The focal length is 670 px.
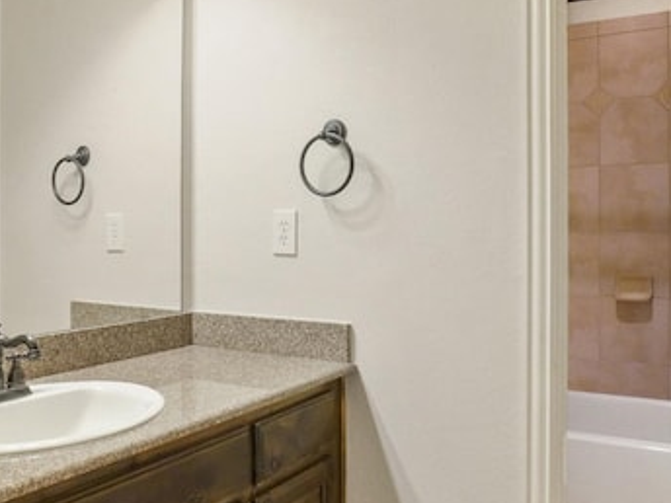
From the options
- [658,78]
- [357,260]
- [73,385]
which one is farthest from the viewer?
[658,78]

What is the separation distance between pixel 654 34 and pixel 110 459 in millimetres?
3121

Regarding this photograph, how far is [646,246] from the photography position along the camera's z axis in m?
3.25

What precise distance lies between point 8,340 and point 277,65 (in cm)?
102

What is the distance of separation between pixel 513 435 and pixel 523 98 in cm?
81

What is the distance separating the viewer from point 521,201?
5.28 feet

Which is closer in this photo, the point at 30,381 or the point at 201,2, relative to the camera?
the point at 30,381

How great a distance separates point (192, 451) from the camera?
4.30 ft

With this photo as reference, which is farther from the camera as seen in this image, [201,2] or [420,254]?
[201,2]

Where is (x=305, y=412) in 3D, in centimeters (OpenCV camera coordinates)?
(-7, 40, 165)

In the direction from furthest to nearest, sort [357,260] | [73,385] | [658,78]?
[658,78] → [357,260] → [73,385]

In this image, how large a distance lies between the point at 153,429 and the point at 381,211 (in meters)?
0.84

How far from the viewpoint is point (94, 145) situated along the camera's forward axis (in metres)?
1.88

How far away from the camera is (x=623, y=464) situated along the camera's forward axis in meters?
2.52

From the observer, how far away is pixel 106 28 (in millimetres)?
1915

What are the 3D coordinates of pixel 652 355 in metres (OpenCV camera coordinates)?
(1.53, 0.50, 3.24)

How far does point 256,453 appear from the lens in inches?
58.3

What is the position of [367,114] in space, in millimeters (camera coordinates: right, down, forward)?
(86, -368, 1801)

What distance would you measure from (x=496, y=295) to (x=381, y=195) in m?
0.40

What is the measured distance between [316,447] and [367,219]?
0.61 m

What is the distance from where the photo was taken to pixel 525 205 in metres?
1.60

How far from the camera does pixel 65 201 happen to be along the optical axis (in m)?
1.81
